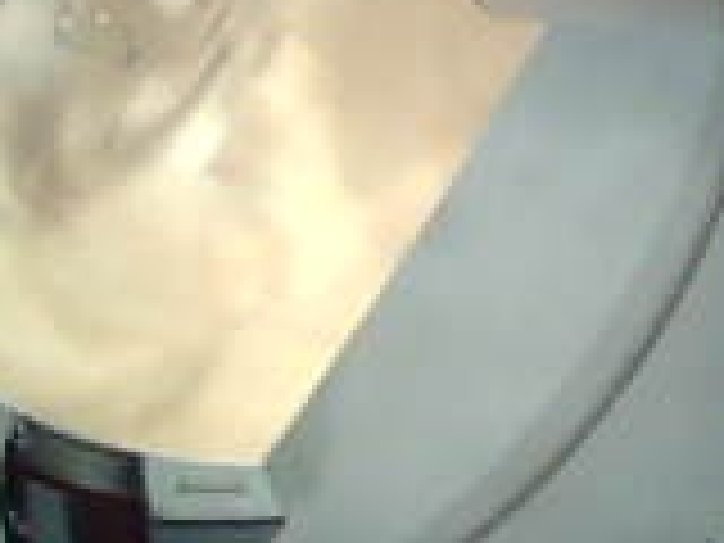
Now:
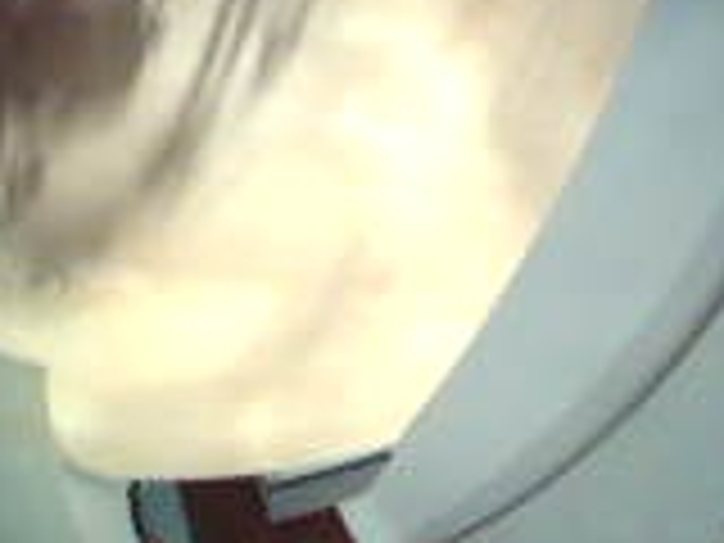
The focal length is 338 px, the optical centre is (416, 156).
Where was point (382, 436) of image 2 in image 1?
[243, 454]
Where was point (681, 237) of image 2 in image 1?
[583, 327]
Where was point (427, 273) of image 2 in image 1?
[282, 280]
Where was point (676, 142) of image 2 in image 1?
[585, 238]
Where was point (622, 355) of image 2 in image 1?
[519, 440]
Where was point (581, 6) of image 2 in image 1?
[431, 93]
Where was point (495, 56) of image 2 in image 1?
[346, 118]
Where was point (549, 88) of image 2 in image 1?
[398, 151]
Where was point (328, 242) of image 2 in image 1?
[203, 222]
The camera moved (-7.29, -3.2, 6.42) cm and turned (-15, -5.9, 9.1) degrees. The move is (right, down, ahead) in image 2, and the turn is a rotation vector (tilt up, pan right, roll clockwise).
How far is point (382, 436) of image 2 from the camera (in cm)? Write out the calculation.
Match in image 1: (243, 454)
Lens distortion: too large to triangulate
Estimated depth ≈ 29.6 cm
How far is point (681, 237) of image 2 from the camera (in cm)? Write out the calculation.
Match in image 1: (583, 327)
Lens distortion: too large to triangulate
Estimated depth ≈ 49.5 cm
